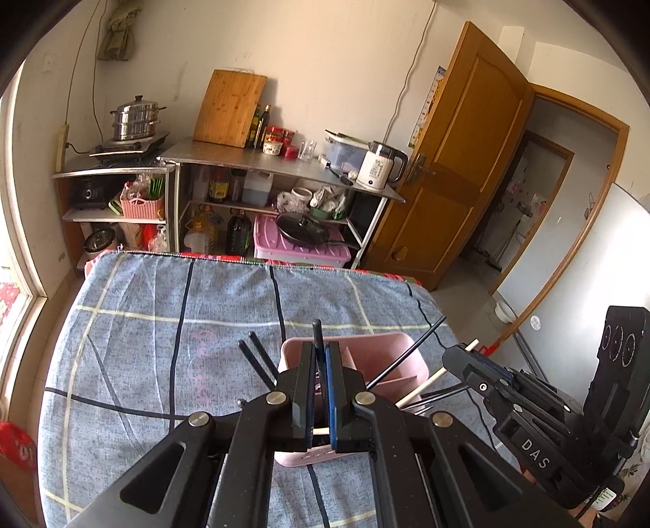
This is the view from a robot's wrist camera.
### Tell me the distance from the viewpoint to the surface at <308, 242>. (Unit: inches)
Roughly 50.8 in.

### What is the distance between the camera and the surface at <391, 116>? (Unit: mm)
Maybe 1295 mm.

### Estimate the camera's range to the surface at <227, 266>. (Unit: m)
It's 0.461 m away.

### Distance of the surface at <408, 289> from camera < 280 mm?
nope

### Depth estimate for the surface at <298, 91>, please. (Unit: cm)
Estimated at 109.8 cm.

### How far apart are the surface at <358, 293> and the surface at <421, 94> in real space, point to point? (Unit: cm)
Roughly 155.4 cm in a straight line.

